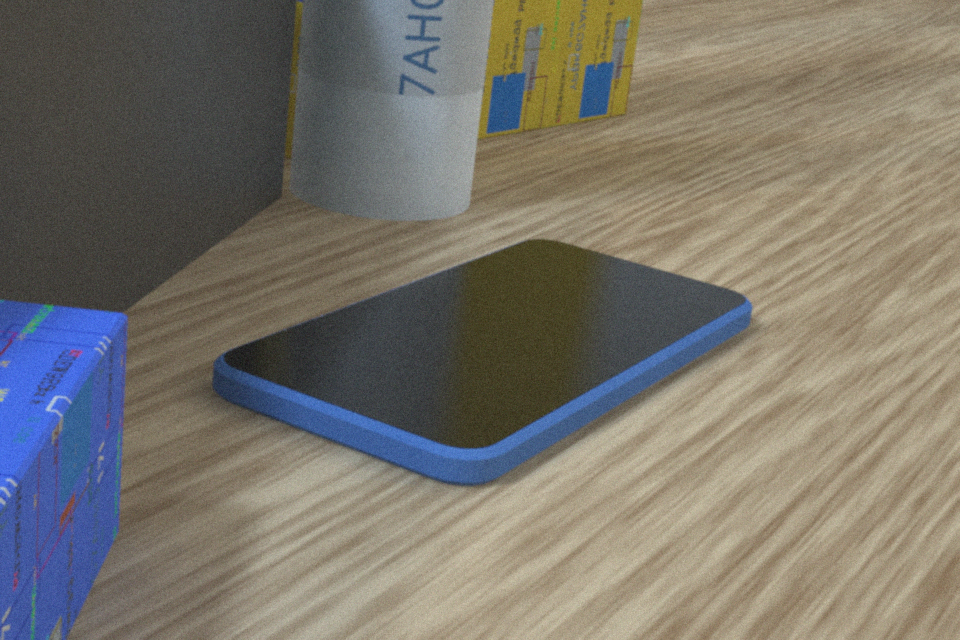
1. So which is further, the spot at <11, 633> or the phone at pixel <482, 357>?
Of the spot at <11, 633> and the phone at pixel <482, 357>, the one with the larger depth is the phone at pixel <482, 357>.
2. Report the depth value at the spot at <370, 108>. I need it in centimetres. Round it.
The distance from the camera to the spot at <370, 108> is 48 centimetres.
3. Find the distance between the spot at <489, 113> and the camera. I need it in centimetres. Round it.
The distance from the camera to the spot at <489, 113> is 61 centimetres.
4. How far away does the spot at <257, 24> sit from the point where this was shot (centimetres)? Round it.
From the viewpoint of this photo, the spot at <257, 24> is 45 centimetres away.
